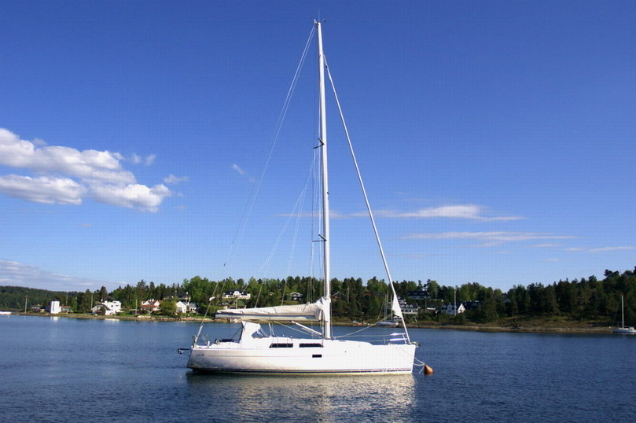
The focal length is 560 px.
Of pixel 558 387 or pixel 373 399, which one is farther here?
pixel 558 387

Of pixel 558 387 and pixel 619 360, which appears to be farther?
pixel 619 360

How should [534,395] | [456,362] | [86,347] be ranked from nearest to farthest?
[534,395] → [456,362] → [86,347]

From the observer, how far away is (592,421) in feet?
105

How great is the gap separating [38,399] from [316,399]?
658 inches

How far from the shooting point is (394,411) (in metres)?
32.4

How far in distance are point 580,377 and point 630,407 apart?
15.0m

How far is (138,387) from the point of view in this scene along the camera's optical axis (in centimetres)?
3916

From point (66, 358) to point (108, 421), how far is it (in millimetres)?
31558

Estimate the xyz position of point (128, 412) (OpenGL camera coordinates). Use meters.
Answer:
(-10.45, -11.08, -30.85)

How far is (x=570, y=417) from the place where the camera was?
32.9 meters

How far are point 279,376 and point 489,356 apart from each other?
38437mm

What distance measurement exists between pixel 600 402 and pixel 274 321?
23.1 m

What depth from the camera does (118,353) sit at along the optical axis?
6368 centimetres

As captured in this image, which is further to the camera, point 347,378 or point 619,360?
point 619,360

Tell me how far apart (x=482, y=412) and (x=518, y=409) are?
2953 millimetres

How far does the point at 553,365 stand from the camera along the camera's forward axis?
61230 millimetres

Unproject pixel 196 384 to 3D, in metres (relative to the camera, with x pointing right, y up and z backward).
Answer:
(-8.54, -12.17, -39.47)

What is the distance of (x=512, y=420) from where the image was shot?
104 ft

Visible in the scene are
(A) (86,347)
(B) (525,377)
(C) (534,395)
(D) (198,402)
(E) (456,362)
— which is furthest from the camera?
(A) (86,347)

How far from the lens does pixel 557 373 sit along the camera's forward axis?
53.9 m

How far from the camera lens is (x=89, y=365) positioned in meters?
50.4

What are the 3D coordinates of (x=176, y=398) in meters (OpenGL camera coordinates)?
(-8.83, -11.64, -34.91)
